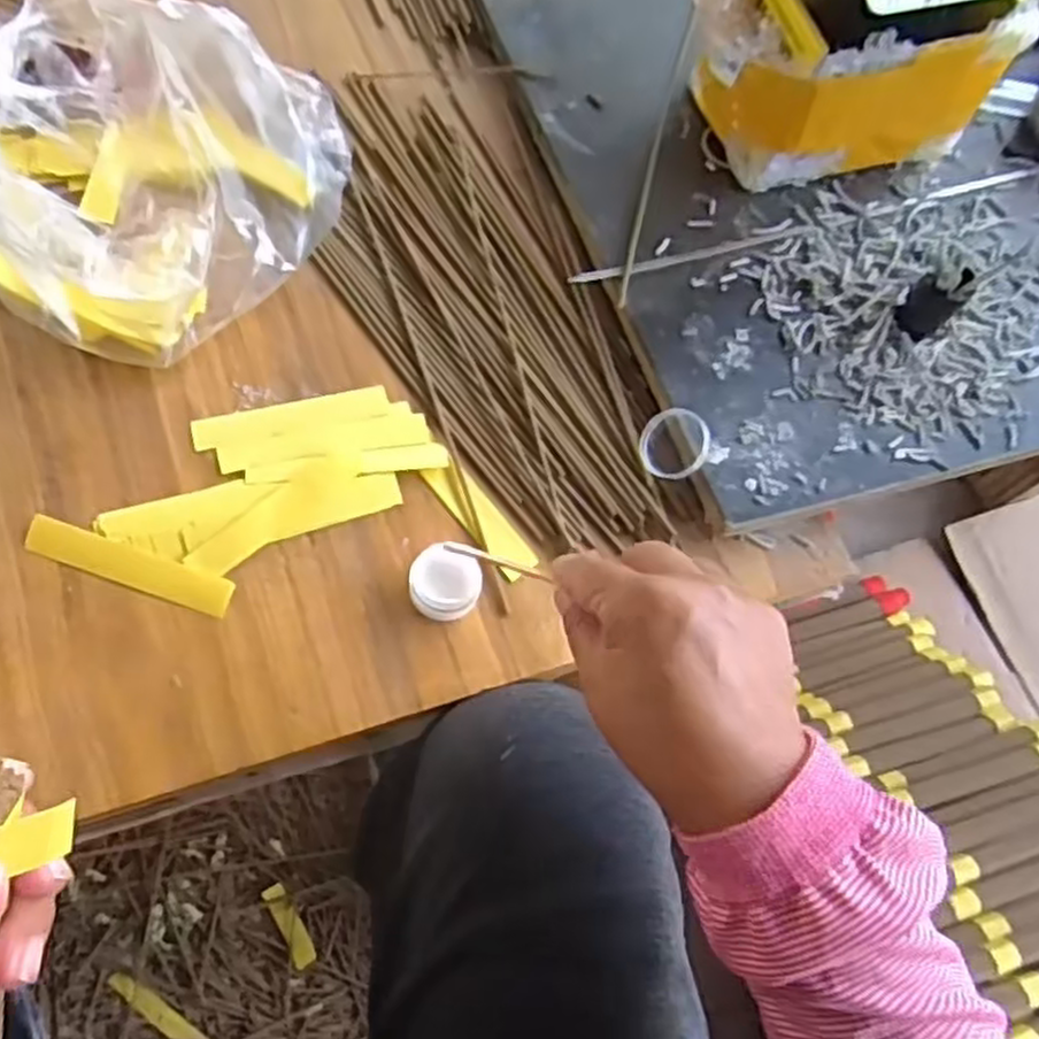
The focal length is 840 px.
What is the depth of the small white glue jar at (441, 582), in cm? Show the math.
Edges: (446, 541), (446, 623)
Physical size ≈ 4.3 cm
Size in the image = 623 - 541 = 82 px
Distance from the camera = focal length · physical size / size in the image = 840 · 4.3 / 82 = 44.0 cm
